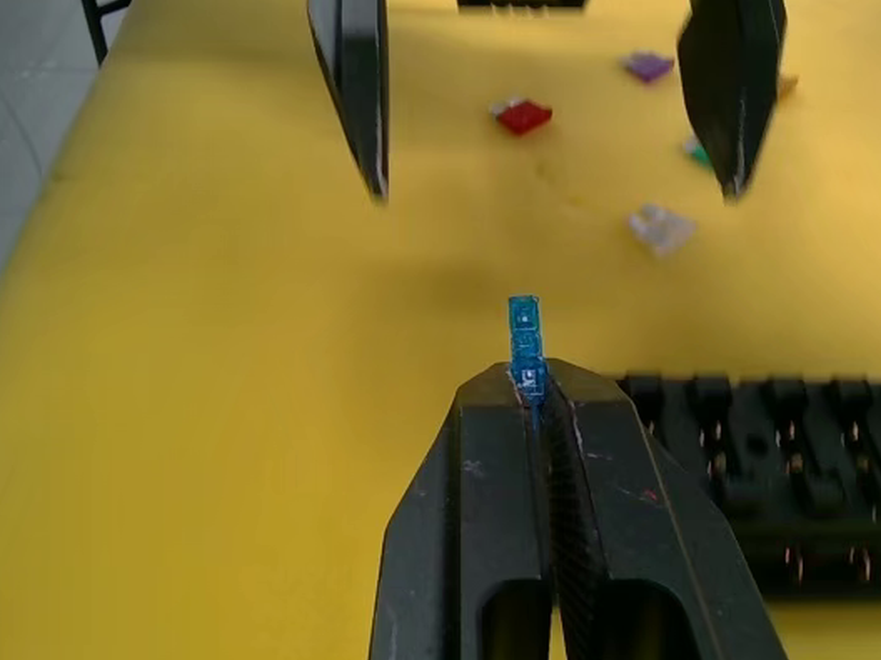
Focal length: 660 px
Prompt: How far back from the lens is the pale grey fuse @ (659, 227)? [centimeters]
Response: Roughly 20.6 centimeters

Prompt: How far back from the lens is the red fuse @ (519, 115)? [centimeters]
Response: Roughly 23.5 centimeters

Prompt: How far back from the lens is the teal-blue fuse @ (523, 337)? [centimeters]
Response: Roughly 10.2 centimeters

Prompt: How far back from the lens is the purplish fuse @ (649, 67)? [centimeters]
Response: Roughly 25.9 centimeters

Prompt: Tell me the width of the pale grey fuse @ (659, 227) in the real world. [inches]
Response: Roughly 0.7 inches

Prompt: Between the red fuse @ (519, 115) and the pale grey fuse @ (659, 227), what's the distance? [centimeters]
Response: Roughly 6.8 centimeters

